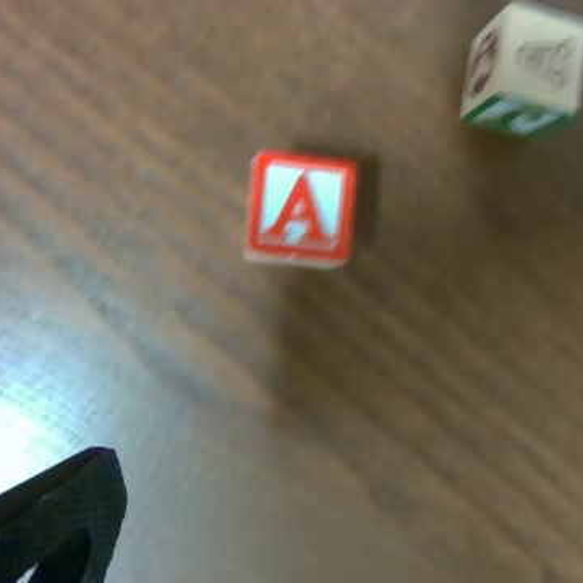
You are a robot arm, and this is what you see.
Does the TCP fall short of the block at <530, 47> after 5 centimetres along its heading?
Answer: Yes
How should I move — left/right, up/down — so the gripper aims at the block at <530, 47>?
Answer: Right: 5.5 centimetres, up: 6.9 centimetres
